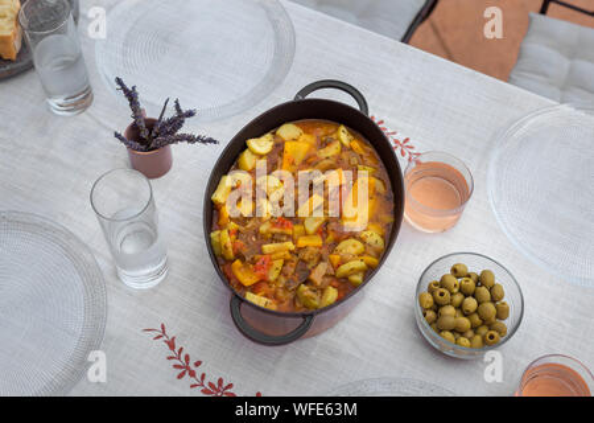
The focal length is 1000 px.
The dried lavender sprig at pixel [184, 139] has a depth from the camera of 113.9 centimetres.
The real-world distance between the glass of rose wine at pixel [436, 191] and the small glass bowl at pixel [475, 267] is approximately 11.2 centimetres.
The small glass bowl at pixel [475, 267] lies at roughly 114.0 centimetres from the camera.
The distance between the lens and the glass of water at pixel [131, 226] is 110.8 centimetres.
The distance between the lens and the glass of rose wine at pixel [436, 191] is 119.8 centimetres.
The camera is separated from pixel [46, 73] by 120.2 centimetres.
